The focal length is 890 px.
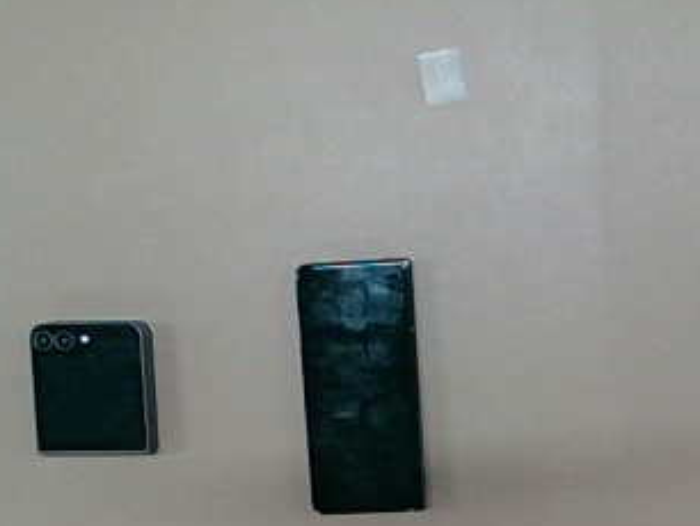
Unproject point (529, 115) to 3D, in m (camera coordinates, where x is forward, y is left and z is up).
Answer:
(0.537, -0.108, 0.087)

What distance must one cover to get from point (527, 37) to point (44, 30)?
291 millimetres

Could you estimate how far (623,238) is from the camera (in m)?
0.528

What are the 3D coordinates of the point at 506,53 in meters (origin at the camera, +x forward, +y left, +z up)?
(0.539, -0.094, 0.123)

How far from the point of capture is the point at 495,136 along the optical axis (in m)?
0.541

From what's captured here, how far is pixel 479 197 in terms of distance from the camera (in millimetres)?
542

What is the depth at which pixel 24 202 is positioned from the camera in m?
0.587

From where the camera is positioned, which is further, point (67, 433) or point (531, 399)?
point (67, 433)

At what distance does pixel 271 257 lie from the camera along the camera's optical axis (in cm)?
56.3

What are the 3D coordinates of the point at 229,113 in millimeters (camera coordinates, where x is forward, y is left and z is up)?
(566, 71, 89)

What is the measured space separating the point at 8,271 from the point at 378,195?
9.41 inches

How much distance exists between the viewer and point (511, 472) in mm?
539

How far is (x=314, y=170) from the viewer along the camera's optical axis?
55.8 centimetres

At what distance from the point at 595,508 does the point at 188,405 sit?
0.266m

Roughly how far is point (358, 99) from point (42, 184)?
0.203 meters

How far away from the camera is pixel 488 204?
54.2 cm

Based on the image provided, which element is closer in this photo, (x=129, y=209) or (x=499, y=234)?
(x=499, y=234)

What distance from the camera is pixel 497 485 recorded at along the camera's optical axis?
21.28 inches

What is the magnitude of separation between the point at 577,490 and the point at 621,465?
0.031m

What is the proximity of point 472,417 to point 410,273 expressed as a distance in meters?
0.097

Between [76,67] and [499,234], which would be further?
[76,67]
